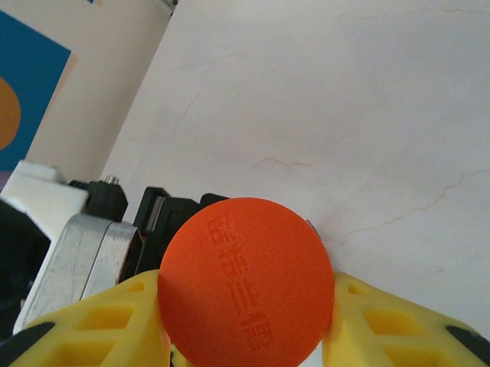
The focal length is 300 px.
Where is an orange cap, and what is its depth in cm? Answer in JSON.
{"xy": [246, 278], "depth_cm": 7.5}
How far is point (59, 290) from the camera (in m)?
0.094
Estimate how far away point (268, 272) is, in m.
0.075
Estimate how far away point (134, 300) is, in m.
0.074
